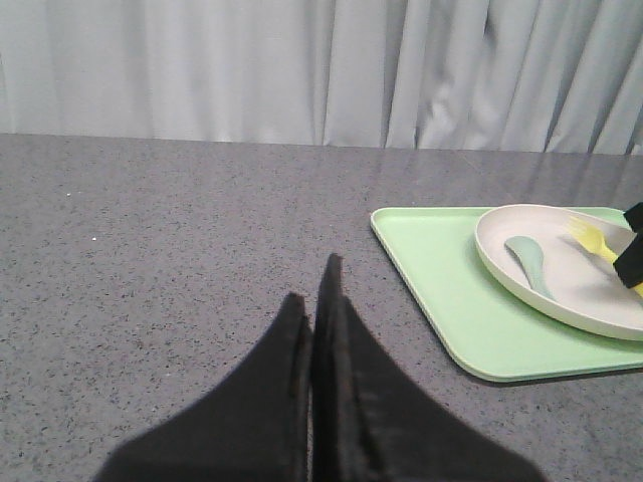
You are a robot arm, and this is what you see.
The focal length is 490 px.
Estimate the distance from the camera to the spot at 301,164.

72.3 centimetres

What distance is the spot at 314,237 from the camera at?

54.3 centimetres

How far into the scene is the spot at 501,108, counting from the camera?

84.8 centimetres

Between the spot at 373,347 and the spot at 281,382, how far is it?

2.1 centimetres

